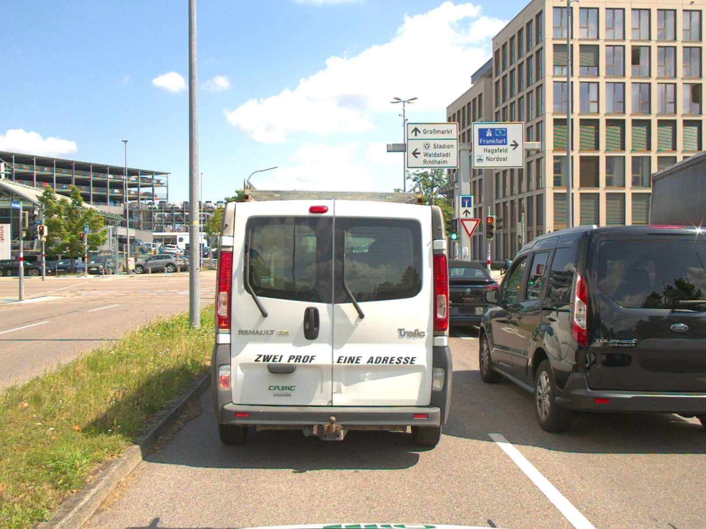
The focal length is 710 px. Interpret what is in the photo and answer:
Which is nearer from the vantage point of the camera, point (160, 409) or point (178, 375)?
point (160, 409)

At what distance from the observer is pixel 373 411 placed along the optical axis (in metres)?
5.18

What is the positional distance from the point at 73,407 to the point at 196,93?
759 centimetres

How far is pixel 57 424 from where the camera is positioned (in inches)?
231

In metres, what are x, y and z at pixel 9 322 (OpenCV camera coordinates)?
(-8.73, 1.40, 17.95)

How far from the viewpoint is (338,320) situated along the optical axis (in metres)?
5.21

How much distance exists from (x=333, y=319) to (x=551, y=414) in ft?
8.51

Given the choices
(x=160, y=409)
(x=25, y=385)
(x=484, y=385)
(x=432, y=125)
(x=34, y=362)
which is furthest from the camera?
(x=432, y=125)

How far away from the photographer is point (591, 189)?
71574mm

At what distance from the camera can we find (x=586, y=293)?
6.00 metres

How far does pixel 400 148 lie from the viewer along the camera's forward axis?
93.7 feet

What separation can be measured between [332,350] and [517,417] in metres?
2.72

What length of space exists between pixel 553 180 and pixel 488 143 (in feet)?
147

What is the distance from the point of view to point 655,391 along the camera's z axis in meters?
5.80

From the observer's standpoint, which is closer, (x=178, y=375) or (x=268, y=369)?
(x=268, y=369)

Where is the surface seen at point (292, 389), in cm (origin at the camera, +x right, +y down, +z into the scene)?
(-44, 87, 521)

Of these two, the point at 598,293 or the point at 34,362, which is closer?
the point at 598,293

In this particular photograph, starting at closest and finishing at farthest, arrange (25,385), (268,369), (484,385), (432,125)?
(268,369), (25,385), (484,385), (432,125)

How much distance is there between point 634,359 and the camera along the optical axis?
5.79 m

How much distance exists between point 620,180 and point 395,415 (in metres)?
72.7

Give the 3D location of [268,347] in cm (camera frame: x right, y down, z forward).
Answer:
(-62, 58, 522)

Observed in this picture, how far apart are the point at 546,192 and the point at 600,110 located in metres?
9.57

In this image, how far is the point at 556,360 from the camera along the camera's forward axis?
6.78 metres
